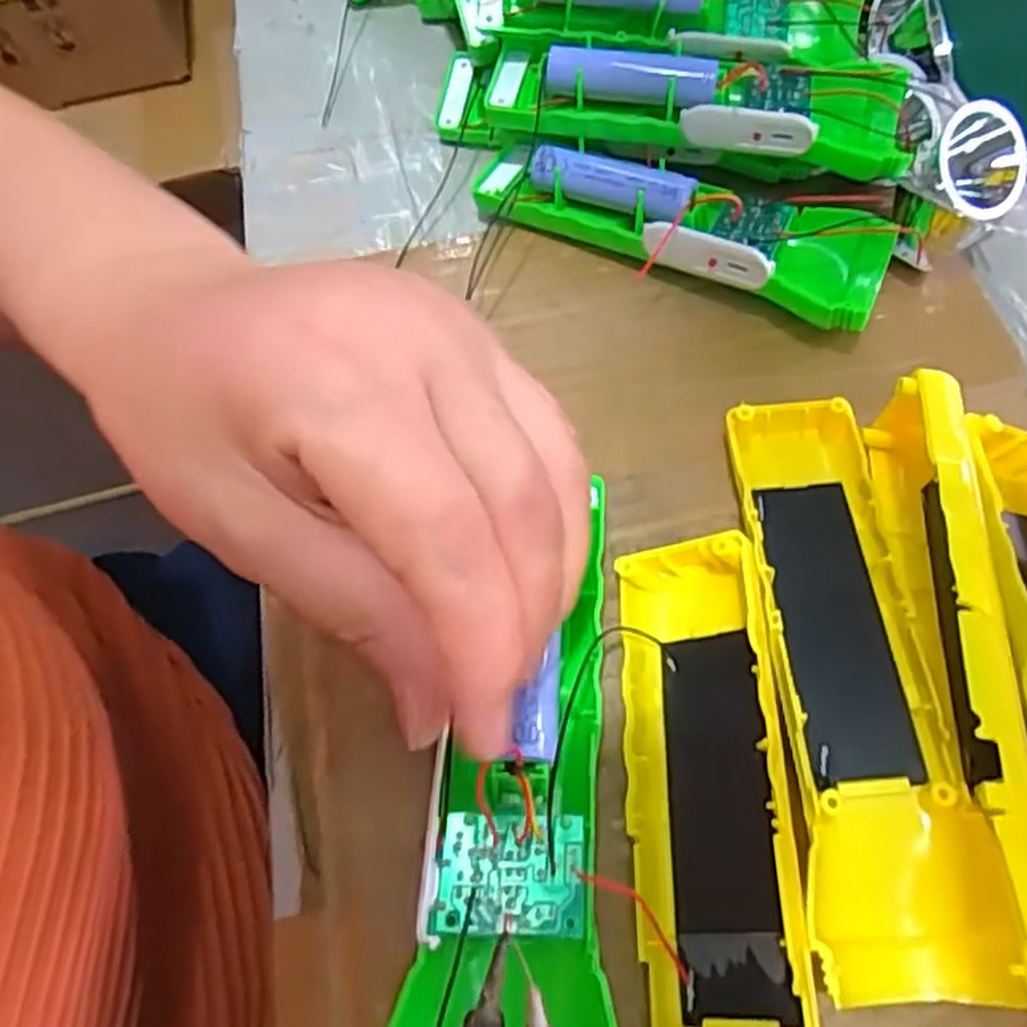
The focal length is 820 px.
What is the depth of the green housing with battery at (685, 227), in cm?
31.9
